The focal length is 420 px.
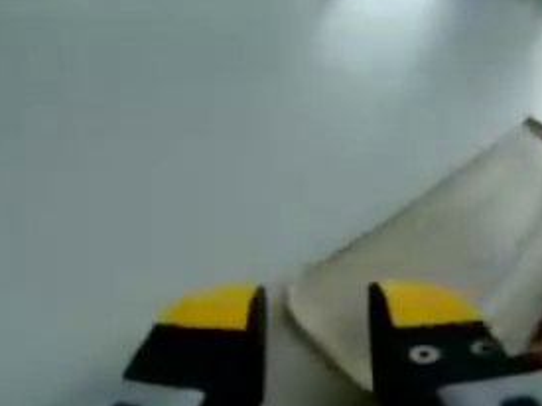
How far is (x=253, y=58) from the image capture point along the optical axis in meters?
0.23

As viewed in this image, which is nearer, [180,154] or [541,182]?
[180,154]

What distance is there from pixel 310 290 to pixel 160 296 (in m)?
0.05

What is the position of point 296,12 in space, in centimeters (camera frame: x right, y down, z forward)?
(1.8, -14.6, 29.4)

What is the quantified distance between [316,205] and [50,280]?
10.6 centimetres

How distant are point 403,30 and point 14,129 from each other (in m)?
0.31

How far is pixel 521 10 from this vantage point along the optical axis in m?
0.53

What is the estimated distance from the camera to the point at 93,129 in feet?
0.55

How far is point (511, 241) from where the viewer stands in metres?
0.17

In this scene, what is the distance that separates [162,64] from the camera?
0.690 ft

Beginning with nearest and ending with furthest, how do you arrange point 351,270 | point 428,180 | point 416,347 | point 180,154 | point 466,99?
point 416,347, point 351,270, point 180,154, point 428,180, point 466,99

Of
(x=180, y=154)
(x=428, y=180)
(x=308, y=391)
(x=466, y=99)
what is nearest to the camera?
(x=308, y=391)

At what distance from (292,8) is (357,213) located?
0.20 m

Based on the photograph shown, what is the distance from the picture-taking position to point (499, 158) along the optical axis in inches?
8.58

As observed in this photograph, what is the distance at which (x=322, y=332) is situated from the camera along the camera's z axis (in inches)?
5.12

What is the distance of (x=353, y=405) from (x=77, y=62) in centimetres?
20.1

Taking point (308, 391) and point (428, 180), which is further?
point (428, 180)

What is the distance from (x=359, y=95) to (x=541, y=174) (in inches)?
4.99

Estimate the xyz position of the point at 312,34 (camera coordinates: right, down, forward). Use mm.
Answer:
(28, -119, 273)

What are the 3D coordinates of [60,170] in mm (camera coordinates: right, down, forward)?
(-84, -8, 149)

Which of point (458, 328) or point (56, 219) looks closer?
point (458, 328)

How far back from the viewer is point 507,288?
0.507 ft

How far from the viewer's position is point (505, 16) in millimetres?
460
